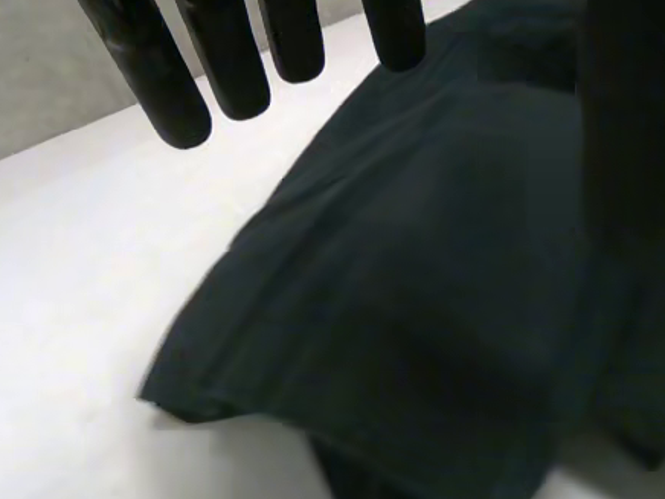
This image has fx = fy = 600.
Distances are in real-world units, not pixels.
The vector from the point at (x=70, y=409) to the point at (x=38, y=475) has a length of 37 mm.
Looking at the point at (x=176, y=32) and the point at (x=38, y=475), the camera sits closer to the point at (x=38, y=475).
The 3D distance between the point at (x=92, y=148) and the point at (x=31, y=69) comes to 125 mm.
